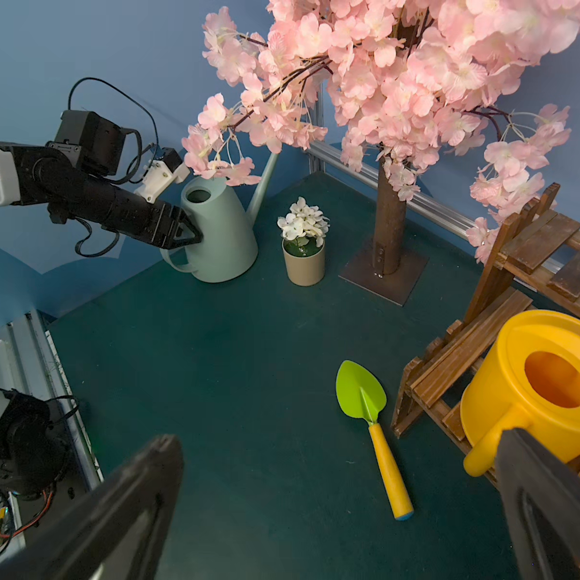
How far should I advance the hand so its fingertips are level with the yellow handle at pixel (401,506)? About 17.9 cm
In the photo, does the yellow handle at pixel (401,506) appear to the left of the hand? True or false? False
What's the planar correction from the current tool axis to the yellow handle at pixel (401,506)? Right 9.6 cm; down 32.9 cm
